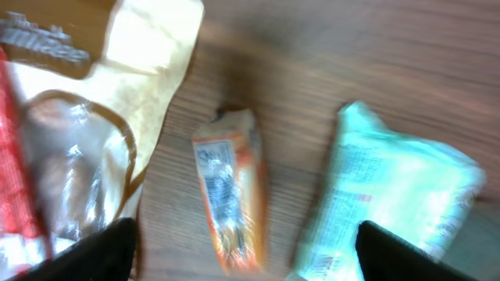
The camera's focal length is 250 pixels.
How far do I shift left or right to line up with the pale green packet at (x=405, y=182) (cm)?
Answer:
right by 8.5
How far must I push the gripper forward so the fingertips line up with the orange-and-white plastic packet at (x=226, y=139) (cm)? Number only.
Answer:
2.8
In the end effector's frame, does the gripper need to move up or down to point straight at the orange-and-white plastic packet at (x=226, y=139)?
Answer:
up
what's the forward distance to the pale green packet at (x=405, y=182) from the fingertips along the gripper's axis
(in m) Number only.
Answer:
0.043
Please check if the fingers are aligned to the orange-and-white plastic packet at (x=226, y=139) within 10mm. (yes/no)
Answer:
no
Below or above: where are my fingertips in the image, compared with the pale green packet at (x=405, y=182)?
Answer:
below
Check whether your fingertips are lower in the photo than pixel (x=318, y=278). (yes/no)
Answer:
no
